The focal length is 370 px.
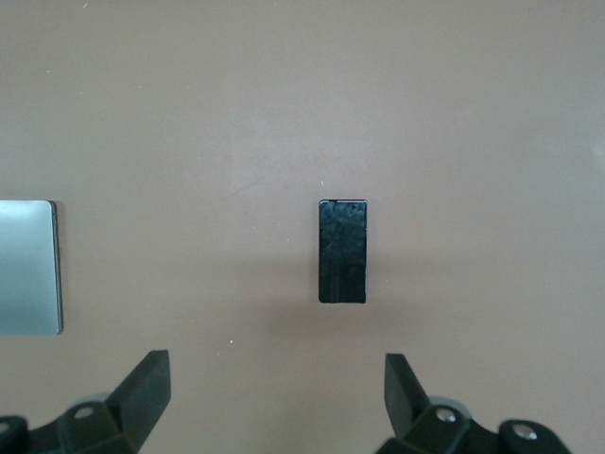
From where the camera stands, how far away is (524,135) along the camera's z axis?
53.9 centimetres

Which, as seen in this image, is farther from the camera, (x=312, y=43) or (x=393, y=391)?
(x=312, y=43)

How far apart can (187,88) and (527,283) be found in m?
0.594

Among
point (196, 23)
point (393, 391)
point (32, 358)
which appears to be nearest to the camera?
point (393, 391)

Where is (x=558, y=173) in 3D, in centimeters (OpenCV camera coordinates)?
(37.9, -8.2, 54.3)

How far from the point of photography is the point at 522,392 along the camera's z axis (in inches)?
22.51

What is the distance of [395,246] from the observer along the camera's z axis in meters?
0.557

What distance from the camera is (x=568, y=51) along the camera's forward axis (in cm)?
52.7

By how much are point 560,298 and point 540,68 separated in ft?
1.137

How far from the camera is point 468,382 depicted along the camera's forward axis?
0.572 metres

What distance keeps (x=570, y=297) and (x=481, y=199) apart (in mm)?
208

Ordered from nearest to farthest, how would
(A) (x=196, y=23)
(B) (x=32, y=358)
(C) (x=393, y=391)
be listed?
(C) (x=393, y=391), (A) (x=196, y=23), (B) (x=32, y=358)

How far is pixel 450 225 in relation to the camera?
0.552 m

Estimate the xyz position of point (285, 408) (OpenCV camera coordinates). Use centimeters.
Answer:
(-3.2, 28.6, 58.1)

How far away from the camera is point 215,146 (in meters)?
0.547

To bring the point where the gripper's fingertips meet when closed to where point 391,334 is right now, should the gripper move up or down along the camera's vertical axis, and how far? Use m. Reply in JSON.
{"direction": "down", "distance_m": 0.105}

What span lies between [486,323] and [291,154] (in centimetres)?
39.7

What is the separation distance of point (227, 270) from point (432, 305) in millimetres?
321

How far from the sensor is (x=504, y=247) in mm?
554

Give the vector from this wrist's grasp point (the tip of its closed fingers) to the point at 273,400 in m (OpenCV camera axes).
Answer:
(-0.039, 0.214, 0.416)

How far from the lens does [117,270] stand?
565mm

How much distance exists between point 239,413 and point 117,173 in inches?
16.60

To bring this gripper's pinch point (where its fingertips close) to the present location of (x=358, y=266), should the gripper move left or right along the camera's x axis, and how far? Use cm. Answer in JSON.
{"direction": "right", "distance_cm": 9.2}

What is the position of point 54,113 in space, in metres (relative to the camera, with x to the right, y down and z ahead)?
(-0.378, -0.174, 0.547)

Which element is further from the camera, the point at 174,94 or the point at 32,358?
the point at 32,358

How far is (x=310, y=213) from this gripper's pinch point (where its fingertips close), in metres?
0.400
